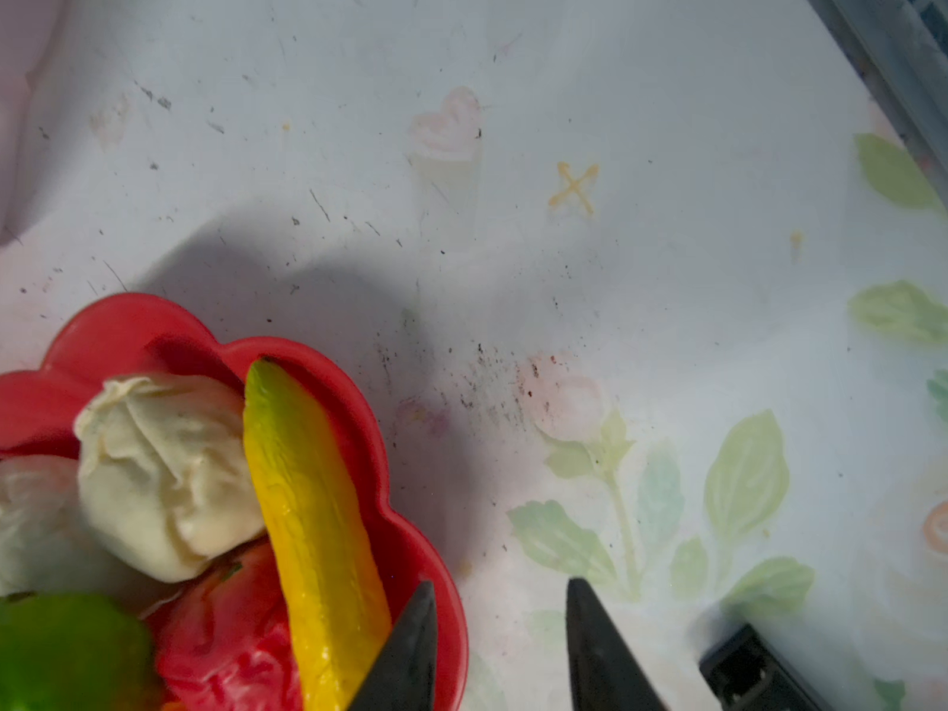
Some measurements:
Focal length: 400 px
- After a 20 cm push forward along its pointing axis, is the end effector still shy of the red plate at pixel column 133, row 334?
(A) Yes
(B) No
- B
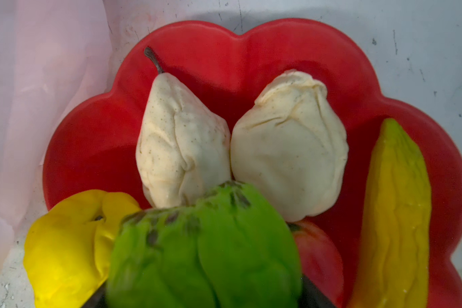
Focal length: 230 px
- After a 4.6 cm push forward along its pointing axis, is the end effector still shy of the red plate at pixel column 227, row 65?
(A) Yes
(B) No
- A
